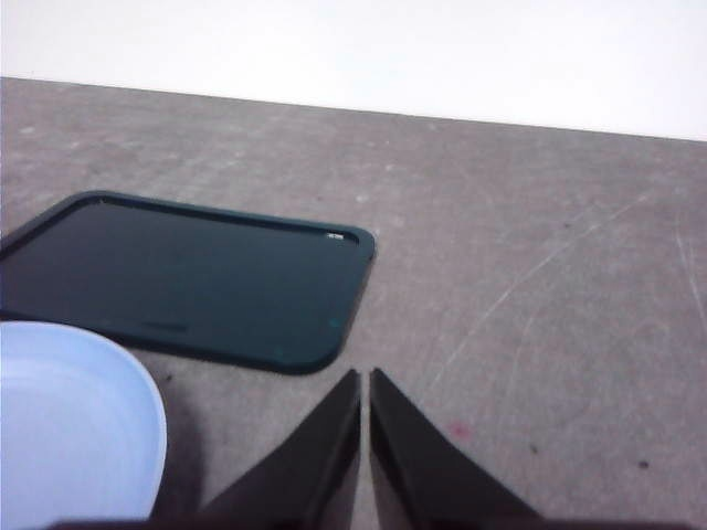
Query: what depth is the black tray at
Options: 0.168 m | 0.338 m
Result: 0.338 m
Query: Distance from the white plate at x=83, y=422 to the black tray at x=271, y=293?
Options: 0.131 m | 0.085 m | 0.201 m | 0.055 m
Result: 0.131 m
